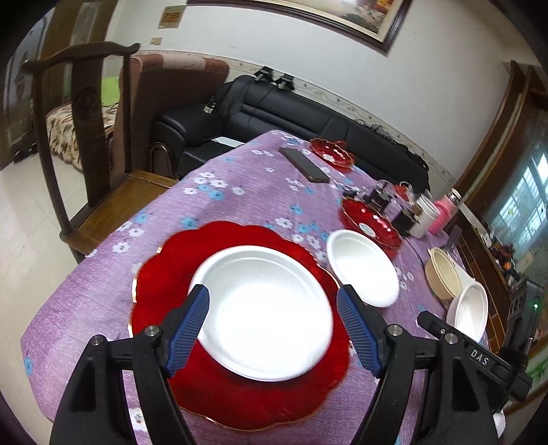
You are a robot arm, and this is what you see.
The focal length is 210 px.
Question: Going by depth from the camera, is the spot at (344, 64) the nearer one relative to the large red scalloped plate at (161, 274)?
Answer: no

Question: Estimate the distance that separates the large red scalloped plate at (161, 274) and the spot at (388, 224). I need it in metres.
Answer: 0.464 m

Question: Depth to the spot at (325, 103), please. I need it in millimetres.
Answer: 1457 mm

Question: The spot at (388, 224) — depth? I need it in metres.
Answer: 0.441 m

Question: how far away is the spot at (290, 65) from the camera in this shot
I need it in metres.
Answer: 1.324 m

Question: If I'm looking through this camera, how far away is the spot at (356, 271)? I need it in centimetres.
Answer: 31.1 cm

